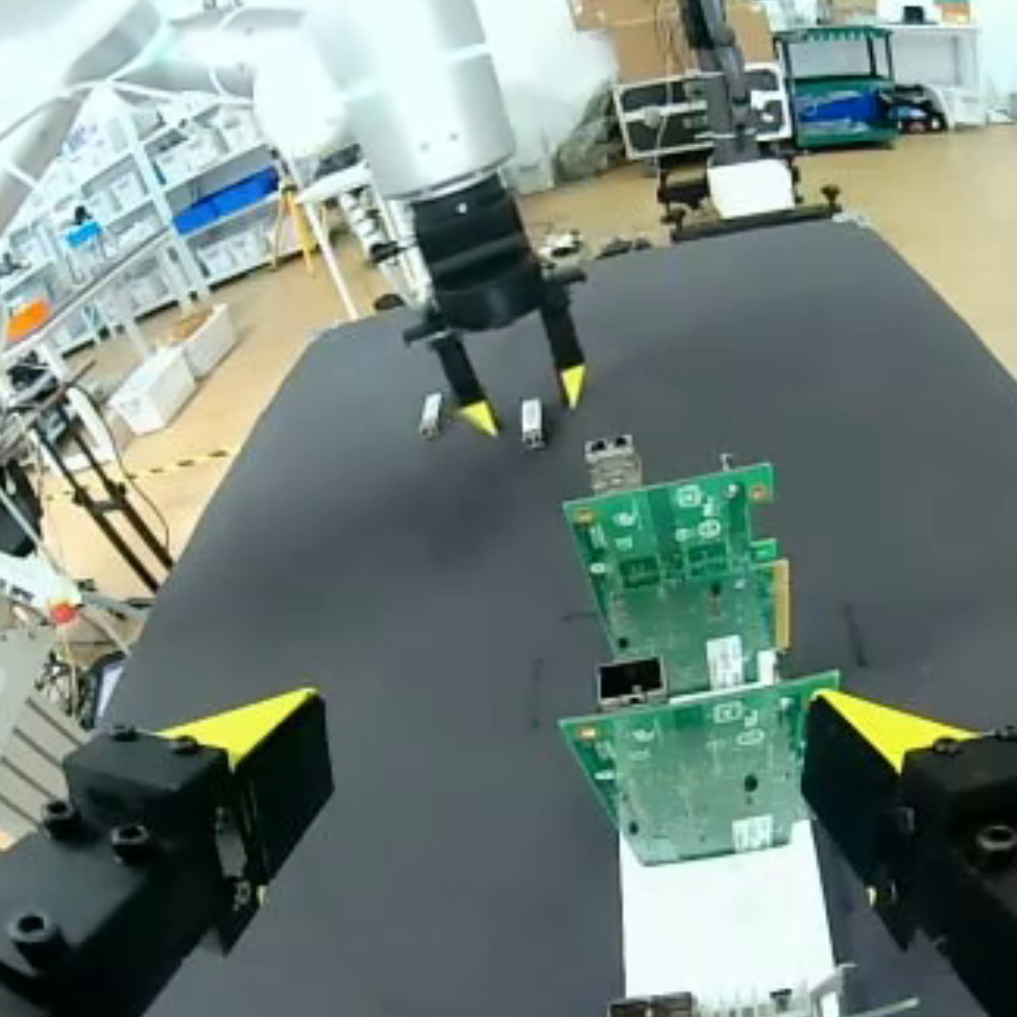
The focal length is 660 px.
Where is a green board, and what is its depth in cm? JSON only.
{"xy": [689, 592], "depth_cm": 22.8}
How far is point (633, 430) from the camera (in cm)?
47.2
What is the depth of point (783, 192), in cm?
221.3
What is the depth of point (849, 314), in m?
0.53
